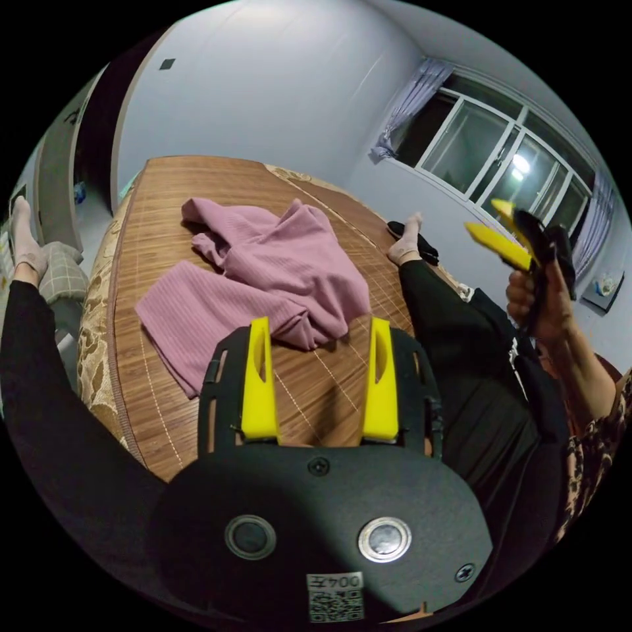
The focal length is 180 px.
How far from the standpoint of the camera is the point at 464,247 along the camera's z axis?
161.5cm

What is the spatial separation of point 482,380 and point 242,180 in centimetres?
106.6

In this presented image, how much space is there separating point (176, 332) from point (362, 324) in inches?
12.44

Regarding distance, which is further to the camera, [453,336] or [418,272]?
[418,272]

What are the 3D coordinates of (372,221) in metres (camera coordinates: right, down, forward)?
(0.337, -0.642, 1.064)

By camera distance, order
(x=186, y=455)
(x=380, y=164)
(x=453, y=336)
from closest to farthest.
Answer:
(x=186, y=455), (x=453, y=336), (x=380, y=164)

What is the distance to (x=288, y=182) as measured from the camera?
924 mm

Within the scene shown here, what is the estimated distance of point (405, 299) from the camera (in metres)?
0.535

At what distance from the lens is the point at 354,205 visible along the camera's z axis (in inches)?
46.72

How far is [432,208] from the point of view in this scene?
170.7cm

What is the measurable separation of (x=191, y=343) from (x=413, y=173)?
8.926ft

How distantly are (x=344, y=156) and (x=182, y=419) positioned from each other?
2.835 metres

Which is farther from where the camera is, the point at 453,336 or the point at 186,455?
the point at 453,336

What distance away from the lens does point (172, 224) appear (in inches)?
12.06

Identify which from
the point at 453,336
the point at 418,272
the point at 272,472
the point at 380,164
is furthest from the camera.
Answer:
the point at 380,164

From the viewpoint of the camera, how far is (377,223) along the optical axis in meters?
1.102

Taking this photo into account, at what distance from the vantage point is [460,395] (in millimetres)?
244

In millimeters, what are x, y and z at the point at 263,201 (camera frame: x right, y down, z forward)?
(-204, -432, 567)

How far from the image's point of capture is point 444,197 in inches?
61.96

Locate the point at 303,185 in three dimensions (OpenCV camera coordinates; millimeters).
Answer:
(-108, -848, 978)

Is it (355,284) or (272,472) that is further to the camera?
(355,284)

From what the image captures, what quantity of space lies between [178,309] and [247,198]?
21.41 inches

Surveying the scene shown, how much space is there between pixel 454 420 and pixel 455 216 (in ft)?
7.624
